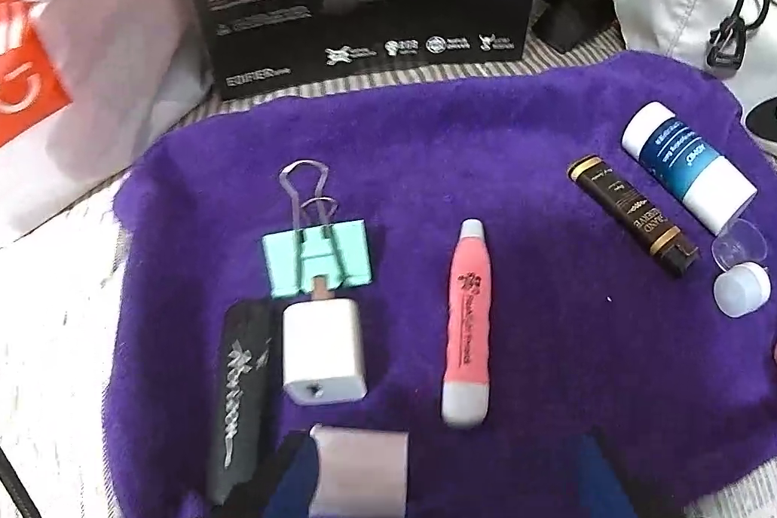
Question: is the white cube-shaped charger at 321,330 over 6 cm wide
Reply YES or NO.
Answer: NO.

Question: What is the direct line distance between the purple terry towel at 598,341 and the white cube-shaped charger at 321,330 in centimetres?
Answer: 11.2 cm.

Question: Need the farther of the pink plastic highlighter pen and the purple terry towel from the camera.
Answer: The purple terry towel.

